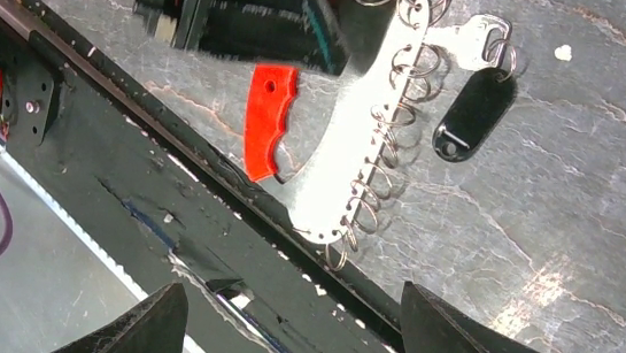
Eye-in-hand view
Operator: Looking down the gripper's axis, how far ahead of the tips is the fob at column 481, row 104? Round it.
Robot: Approximately 11 cm.
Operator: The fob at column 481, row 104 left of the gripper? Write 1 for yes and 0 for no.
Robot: 0
